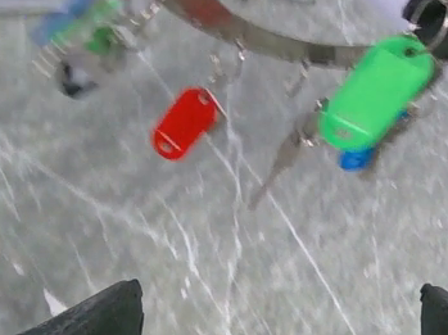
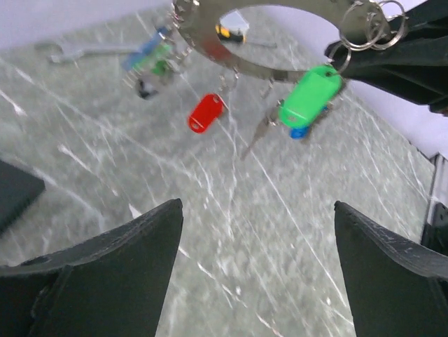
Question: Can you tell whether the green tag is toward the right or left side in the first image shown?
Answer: right

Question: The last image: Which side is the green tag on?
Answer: right

